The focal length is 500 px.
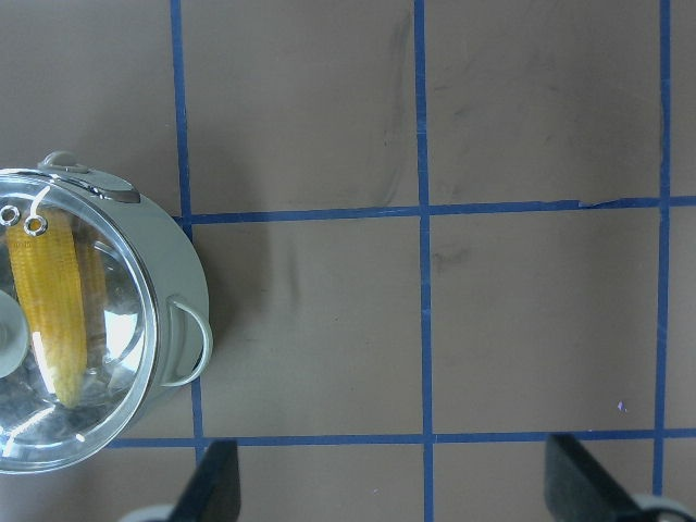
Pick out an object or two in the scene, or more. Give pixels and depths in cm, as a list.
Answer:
- corn (49, 315): 43.8 cm

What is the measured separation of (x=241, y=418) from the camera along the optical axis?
1.753 ft

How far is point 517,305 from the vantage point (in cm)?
51.2

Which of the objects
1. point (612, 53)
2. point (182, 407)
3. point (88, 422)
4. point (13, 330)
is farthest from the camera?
point (182, 407)

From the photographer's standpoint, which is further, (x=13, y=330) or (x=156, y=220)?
(x=156, y=220)

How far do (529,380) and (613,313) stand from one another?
10.9 centimetres

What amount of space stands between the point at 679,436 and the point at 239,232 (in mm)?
501

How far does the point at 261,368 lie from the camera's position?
529 millimetres

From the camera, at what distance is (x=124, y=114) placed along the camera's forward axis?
51.1cm

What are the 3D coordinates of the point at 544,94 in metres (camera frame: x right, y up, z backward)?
(0.186, 0.161, -0.493)

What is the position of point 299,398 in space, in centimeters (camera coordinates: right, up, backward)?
(-5.8, -14.9, -53.0)

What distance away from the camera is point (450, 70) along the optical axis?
49.4 centimetres

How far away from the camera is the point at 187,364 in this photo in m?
0.440

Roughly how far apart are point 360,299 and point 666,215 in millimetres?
316

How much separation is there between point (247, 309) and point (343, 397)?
0.136 meters

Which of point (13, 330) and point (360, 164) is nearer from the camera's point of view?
point (13, 330)

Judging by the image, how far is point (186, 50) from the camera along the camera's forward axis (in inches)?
19.80

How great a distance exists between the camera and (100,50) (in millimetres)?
506
